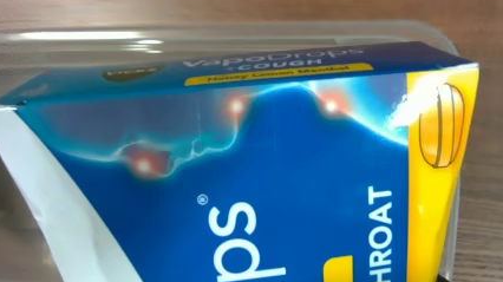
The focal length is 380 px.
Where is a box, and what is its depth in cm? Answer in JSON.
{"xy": [239, 203], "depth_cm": 6.3}
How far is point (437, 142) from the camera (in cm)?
6.4
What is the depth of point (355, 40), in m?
0.217
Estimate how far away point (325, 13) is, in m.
0.218
